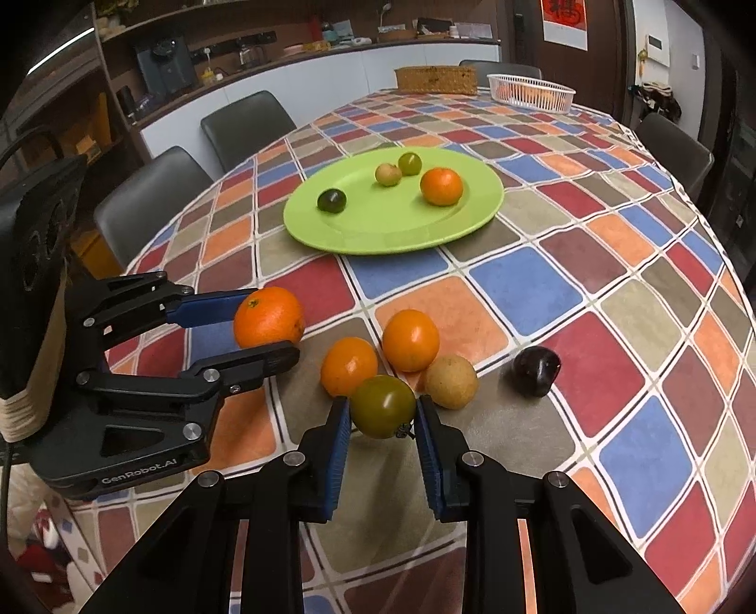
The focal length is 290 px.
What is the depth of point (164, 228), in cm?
39.2
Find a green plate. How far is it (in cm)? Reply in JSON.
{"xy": [378, 226], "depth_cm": 25.1}
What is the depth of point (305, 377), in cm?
17.6
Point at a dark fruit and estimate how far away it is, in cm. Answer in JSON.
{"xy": [330, 201], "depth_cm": 26.3}
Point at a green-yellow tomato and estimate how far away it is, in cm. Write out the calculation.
Location: (382, 411)
Opposite edges: (381, 374), (385, 439)
Size in the image = √((385 − 381)² + (439 − 374)²) = 65 px
Physical size ≈ 2.7 cm
Depth = focal length × physical size / size in the image = 290 × 2.7 / 65 = 12.0 cm
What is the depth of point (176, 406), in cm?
8.6
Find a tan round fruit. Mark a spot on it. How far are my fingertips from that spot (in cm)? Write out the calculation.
Where the fingertips would meet: at (384, 405), depth ≈ 12.9 cm
Tan round fruit: at (451, 380), depth ≈ 13.7 cm
Forward = object depth − fingertip depth = 13.7 − 12.9 = 0.8 cm
Right of the fingertips ≈ 3.2 cm
Down from the fingertips ≈ -1.0 cm
Total distance = √(forward² + right² + down²) = √(0.8² + 3.2² + (-1.0)²) = 3.4 cm
